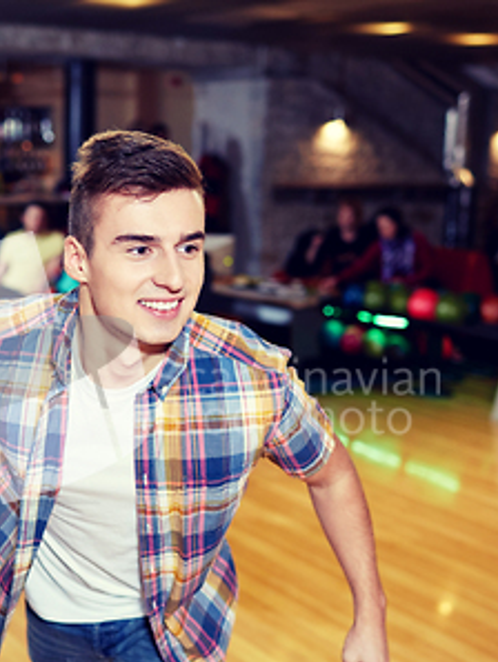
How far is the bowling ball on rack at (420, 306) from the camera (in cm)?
631.2
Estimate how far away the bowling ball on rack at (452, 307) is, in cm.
613.3
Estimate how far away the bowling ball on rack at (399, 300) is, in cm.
650.8
